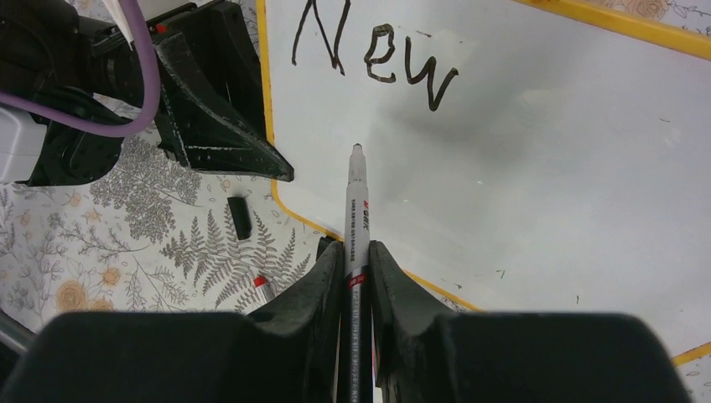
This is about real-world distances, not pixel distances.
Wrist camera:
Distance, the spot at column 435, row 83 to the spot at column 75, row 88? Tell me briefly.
I get 26.8 cm.
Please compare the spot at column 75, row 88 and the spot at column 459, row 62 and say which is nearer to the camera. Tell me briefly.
The spot at column 459, row 62 is nearer the lens.
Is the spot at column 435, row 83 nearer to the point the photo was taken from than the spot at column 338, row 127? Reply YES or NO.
YES.
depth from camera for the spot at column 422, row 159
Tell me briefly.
21.2 cm, roughly.
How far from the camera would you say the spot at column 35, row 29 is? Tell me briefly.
Roughly 22.2 cm.
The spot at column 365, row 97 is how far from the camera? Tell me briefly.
20.2 cm or so.
